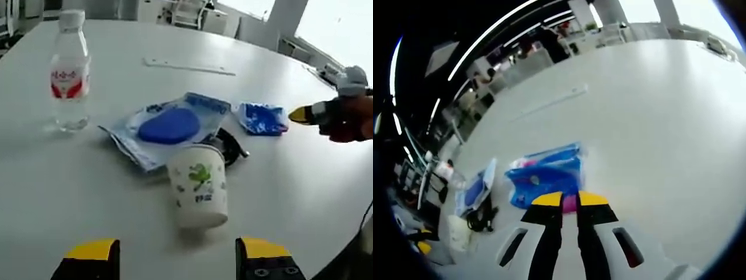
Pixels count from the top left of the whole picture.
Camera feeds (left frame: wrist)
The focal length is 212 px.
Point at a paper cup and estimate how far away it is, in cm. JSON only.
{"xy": [198, 187], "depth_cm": 20.6}
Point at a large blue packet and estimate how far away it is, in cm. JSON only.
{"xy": [167, 125], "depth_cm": 32.2}
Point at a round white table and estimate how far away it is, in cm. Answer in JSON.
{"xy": [2, 210], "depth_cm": 17.1}
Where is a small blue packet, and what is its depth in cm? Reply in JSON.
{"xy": [260, 118], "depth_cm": 43.7}
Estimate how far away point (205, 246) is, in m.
0.214
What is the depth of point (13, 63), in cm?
40.3
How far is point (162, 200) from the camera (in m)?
0.246
